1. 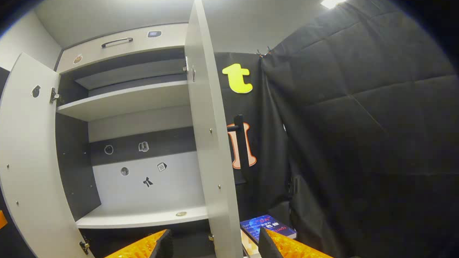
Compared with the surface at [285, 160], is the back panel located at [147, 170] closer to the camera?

yes

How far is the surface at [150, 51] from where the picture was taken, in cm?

approximately 47 centimeters

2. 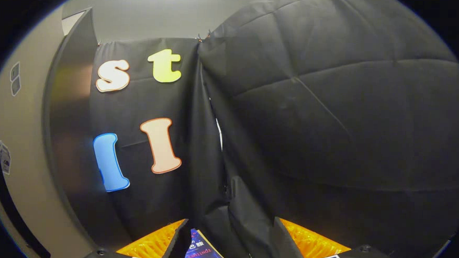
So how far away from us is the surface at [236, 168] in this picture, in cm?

approximately 88 centimeters

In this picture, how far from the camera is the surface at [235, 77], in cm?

approximately 73 centimeters

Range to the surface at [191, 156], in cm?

approximately 93 centimeters

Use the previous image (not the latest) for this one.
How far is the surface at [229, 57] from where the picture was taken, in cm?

approximately 124 centimeters

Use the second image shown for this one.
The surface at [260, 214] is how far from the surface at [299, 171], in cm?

approximately 45 centimeters

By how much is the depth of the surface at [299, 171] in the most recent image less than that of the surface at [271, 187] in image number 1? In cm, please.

57 centimeters

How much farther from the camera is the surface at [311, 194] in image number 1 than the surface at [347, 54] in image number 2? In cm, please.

65 centimeters

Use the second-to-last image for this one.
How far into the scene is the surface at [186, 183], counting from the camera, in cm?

approximately 69 centimeters

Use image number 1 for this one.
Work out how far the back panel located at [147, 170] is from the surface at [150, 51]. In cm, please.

approximately 52 centimeters

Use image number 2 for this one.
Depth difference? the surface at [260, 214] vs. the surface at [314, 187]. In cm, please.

approximately 31 centimeters

